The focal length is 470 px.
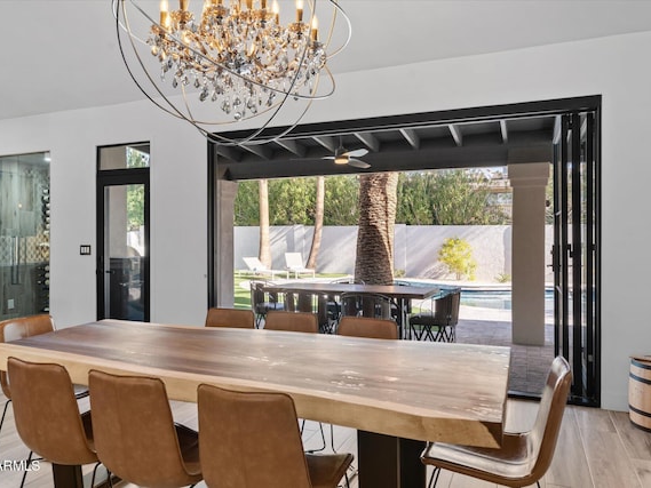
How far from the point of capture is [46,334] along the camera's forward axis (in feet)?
8.63

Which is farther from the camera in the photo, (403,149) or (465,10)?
(403,149)

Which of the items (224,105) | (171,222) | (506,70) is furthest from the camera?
(171,222)

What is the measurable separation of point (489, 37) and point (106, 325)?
3.35 m

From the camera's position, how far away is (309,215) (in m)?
12.8

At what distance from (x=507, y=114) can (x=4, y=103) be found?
17.6ft

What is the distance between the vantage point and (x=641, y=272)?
3.40 m

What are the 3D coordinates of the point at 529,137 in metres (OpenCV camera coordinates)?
(2.76, -1.44, 6.42)

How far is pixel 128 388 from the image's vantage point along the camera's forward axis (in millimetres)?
1537

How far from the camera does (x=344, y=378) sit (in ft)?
5.72

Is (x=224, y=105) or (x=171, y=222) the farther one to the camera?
(x=171, y=222)

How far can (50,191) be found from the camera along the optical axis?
18.6 feet

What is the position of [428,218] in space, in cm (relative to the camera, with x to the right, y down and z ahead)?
(268, -66, 1231)

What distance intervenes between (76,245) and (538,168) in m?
5.89

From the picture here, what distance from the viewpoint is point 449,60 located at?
3.94 m

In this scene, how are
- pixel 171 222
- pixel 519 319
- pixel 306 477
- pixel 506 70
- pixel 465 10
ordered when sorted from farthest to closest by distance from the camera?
pixel 519 319
pixel 171 222
pixel 506 70
pixel 465 10
pixel 306 477

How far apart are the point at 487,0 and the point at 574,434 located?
2840mm

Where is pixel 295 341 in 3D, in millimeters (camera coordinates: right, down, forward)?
(-155, 507, 2460)

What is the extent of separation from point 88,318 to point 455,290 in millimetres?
4410

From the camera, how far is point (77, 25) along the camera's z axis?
11.3 feet

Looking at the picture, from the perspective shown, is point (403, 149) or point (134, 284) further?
point (403, 149)

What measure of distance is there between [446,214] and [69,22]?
10060 mm

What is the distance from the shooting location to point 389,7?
10.2 feet
